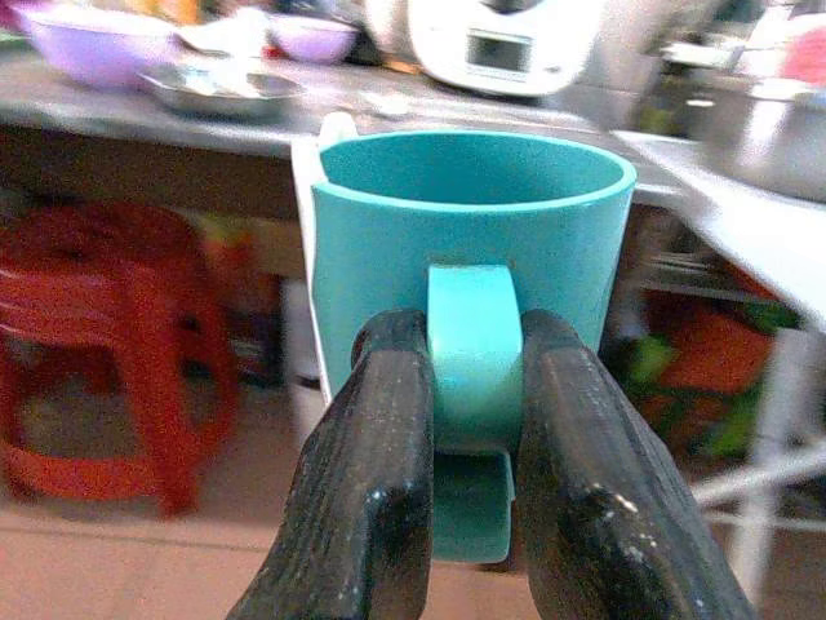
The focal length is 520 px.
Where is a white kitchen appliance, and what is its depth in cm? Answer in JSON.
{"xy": [525, 48], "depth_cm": 84.8}
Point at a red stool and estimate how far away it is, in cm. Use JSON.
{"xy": [98, 278], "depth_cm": 76.7}
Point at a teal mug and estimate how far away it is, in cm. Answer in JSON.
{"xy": [478, 229], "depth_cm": 8.8}
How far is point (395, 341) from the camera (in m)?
0.080
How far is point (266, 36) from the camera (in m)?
0.952
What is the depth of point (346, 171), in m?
0.139
